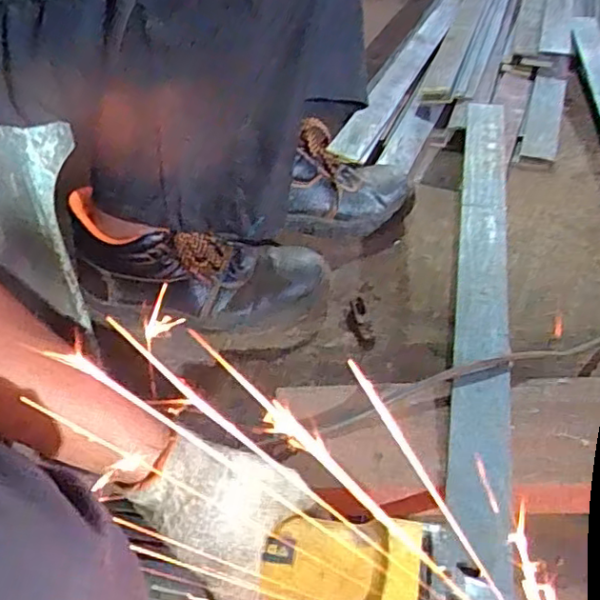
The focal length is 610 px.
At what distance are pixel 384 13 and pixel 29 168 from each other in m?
1.055

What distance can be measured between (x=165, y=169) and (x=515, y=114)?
631 millimetres

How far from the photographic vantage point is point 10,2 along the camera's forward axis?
0.380 meters

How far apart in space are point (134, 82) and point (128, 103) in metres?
0.023

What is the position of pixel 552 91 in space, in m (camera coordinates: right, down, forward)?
(0.395, -0.325, 0.959)

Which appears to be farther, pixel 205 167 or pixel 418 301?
pixel 418 301

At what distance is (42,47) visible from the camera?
40.6 centimetres

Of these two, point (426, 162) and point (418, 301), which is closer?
point (418, 301)

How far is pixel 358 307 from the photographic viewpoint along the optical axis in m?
0.644

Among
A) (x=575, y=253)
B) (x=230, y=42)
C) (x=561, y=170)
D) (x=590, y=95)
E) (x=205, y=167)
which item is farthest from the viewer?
(x=590, y=95)

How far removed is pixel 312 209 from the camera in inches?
27.82

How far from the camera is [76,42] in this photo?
39.3cm

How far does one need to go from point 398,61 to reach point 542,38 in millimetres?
252

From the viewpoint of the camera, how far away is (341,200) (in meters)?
0.717

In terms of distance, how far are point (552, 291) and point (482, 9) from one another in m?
0.797

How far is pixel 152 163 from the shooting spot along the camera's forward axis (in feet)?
1.558

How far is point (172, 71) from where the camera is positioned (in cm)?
39.0

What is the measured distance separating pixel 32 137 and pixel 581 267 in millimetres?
567

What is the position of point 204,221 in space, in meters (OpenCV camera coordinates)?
(-0.081, -0.067, 0.522)

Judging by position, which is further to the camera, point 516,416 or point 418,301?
point 418,301

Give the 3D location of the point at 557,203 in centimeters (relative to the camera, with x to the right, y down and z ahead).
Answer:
(32.6, -12.2, 77.7)

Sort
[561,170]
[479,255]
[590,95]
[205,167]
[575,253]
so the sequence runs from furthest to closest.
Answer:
[590,95]
[561,170]
[575,253]
[479,255]
[205,167]

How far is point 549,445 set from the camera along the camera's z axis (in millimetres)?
469
